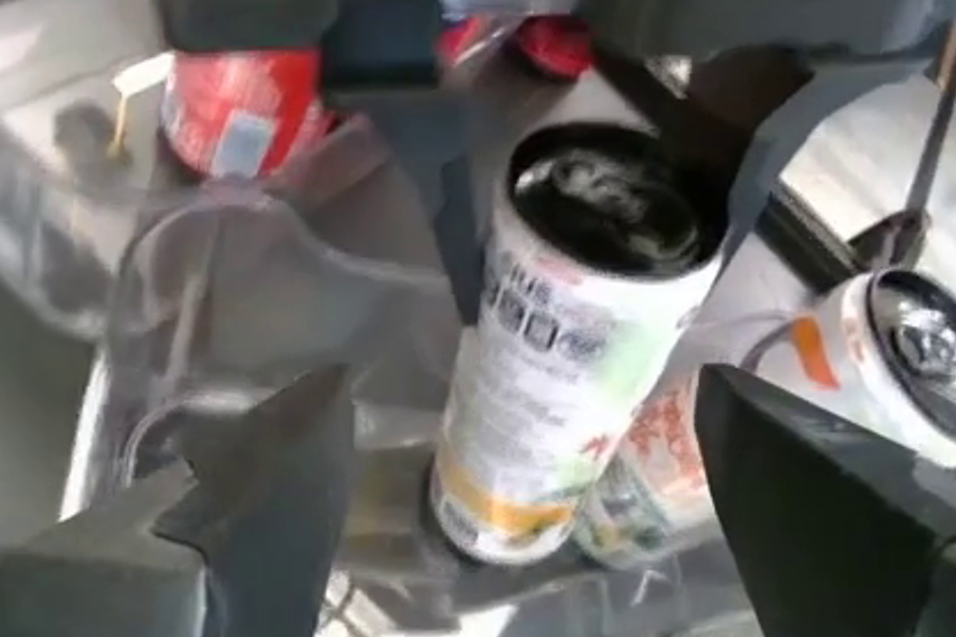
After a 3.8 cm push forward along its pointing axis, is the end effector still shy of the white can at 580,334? Yes
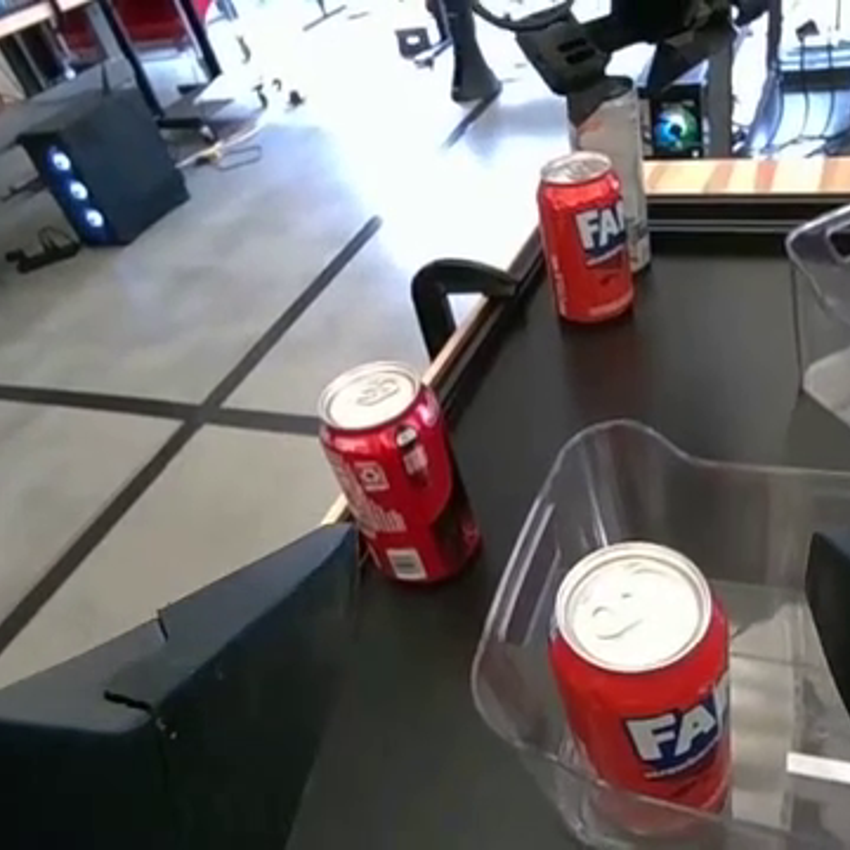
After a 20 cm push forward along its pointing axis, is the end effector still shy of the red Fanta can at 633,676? No
